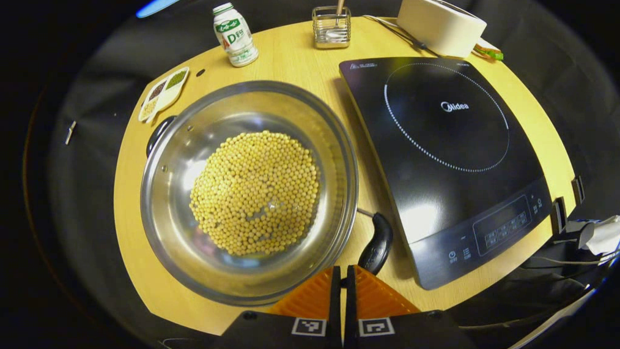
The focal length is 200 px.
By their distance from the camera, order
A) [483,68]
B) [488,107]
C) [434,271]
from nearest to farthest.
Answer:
[434,271]
[488,107]
[483,68]

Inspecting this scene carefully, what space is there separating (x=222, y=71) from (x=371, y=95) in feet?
1.182

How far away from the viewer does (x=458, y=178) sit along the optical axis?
6.51 inches

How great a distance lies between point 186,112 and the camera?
22.1cm

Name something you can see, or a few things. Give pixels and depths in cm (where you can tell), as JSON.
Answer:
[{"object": "wide steel pot", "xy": [176, 212], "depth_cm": 22.9}, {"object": "small bottle", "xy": [234, 27]}, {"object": "divided snack dish", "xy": [162, 86]}, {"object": "stick", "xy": [342, 0]}, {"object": "black induction cooktop", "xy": [446, 150], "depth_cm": 17.7}]

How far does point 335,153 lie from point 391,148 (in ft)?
0.191

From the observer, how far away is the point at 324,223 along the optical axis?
21.3cm

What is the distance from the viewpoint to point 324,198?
0.733 ft

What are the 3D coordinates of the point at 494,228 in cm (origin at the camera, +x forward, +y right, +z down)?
(14.0, 20.7, 7.0)

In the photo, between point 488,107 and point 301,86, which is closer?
point 488,107

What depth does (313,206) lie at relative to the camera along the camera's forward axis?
225 millimetres

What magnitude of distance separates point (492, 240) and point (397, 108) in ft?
0.707

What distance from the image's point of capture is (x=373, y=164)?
9.29 inches

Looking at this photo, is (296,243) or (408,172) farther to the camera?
(296,243)

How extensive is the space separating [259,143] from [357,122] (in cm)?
13.9

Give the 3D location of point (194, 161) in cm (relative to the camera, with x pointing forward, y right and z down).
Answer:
(25.7, -17.4, -2.3)

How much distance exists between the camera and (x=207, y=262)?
8.08 inches

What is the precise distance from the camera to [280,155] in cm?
25.0
